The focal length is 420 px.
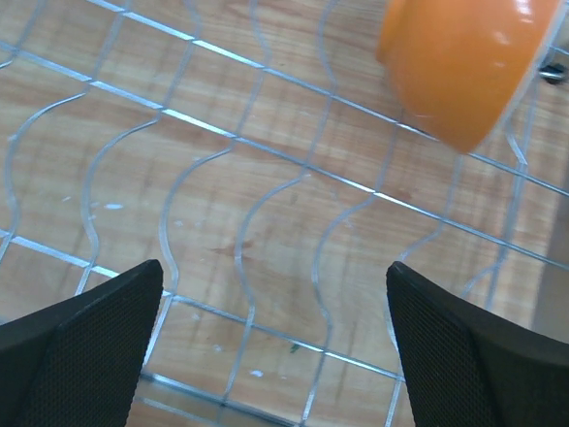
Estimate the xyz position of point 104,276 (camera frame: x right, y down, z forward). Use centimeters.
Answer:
(-10.1, 3.5, 23.3)

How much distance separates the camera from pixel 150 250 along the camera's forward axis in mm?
238

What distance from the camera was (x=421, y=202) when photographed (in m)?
0.265

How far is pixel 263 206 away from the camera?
25.2cm

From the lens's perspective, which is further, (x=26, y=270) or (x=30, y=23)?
(x=30, y=23)

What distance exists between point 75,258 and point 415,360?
0.194m

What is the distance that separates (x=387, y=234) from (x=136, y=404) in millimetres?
173

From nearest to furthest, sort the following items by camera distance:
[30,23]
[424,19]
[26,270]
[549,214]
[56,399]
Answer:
[56,399], [424,19], [26,270], [30,23], [549,214]

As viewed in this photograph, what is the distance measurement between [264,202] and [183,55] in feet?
0.347

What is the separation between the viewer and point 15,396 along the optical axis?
71 millimetres

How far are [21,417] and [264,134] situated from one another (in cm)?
20.8

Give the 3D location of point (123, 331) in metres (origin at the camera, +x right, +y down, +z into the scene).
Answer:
(-0.045, 0.033, 0.116)

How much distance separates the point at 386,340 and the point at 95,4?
10.75 inches

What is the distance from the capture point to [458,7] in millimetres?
148

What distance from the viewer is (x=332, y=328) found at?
0.801ft

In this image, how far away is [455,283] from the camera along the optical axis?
10.18 inches

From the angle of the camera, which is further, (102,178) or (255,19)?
(255,19)

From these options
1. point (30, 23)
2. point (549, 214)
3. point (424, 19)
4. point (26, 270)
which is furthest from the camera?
point (549, 214)

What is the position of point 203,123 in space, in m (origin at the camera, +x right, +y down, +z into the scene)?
(-0.050, -0.055, 0.255)

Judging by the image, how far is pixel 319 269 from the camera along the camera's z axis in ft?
0.817

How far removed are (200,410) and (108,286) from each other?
143 millimetres

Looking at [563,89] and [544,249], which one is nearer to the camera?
[544,249]

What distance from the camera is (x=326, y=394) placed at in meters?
0.237
